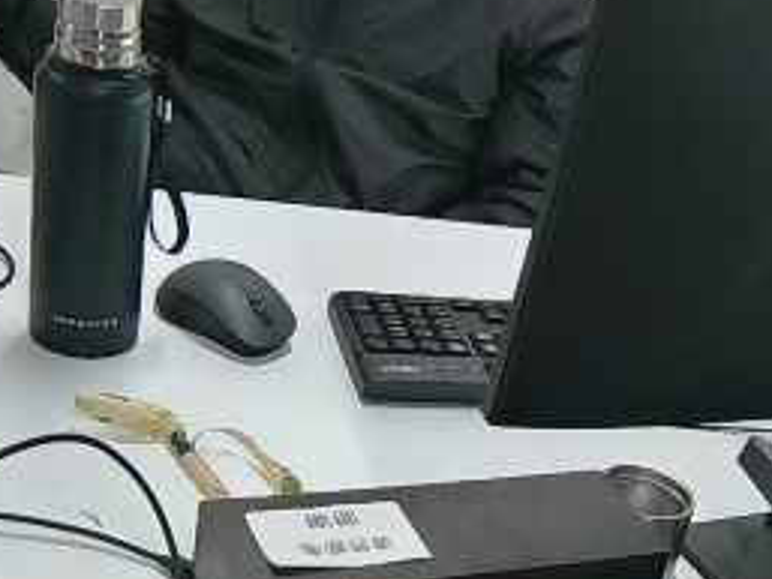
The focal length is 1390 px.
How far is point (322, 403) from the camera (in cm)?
90.6
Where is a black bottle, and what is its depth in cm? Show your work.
Pixel: (94, 88)
Edge pixels: (35, 169), (149, 172)
Apparent span = √((149 − 35)² + (172 − 169)²) = 114 px
Actual span ≈ 6.7 cm
Depth = focal length × actual span ÷ apparent span = 1390 × 6.7 ÷ 114 = 81.7 cm
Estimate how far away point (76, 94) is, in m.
0.81
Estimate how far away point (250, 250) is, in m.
1.09
